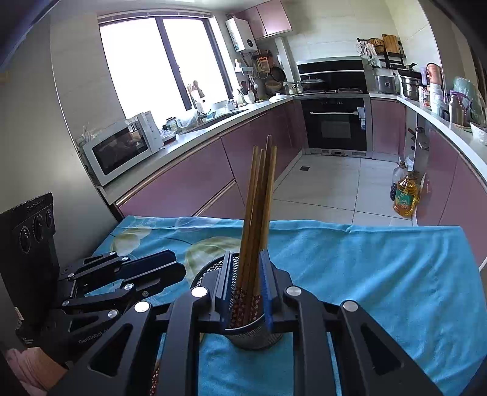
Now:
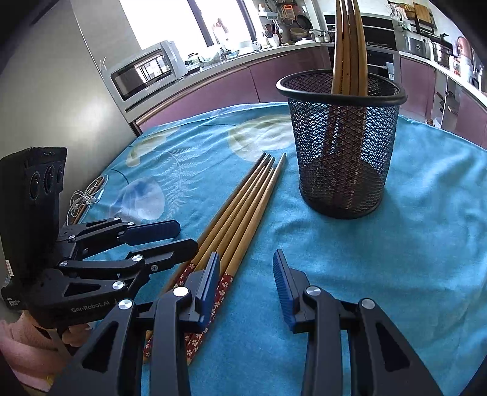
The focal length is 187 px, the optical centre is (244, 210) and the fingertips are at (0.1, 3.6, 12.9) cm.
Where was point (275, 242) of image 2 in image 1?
[207, 360]
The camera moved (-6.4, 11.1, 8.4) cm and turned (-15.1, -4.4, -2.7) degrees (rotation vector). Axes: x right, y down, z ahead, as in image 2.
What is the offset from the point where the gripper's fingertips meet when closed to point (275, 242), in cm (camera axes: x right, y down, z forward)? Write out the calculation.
Same point in image 1: (207, 360)
Lens distortion: too large to triangulate
Depth by eye ≈ 14.1 cm
Right of the camera = (x − centre x) × depth / focal length = (275 − 244) × 14.1 / 187 = 2.3 cm
Down from the camera = (y − centre y) × depth / focal length = (242 − 210) × 14.1 / 187 = 2.4 cm
Offset = (right, down, depth) − fingertips = (2.3, 2.4, 14.1) − (0.1, 3.6, 12.9) = (2.2, -1.2, 1.2) cm
Would the fingertips close on that exact spot? maybe
